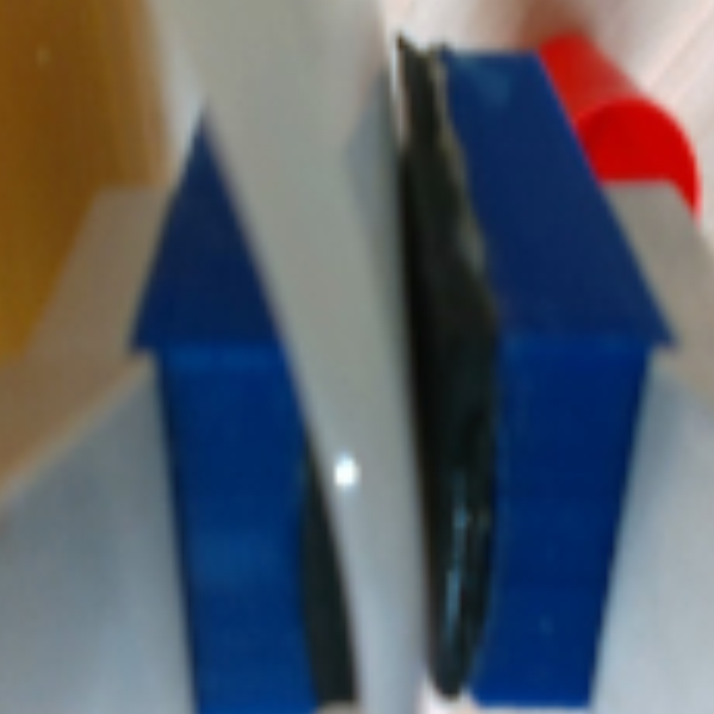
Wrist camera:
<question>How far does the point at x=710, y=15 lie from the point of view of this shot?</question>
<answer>360 mm</answer>
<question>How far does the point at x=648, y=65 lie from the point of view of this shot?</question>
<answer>369 mm</answer>
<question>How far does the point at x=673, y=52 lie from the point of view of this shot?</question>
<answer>367 mm</answer>
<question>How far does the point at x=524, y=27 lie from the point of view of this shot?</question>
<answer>358 mm</answer>
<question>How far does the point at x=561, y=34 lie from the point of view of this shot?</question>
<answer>362 mm</answer>
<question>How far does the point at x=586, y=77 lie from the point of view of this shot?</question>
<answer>320 mm</answer>
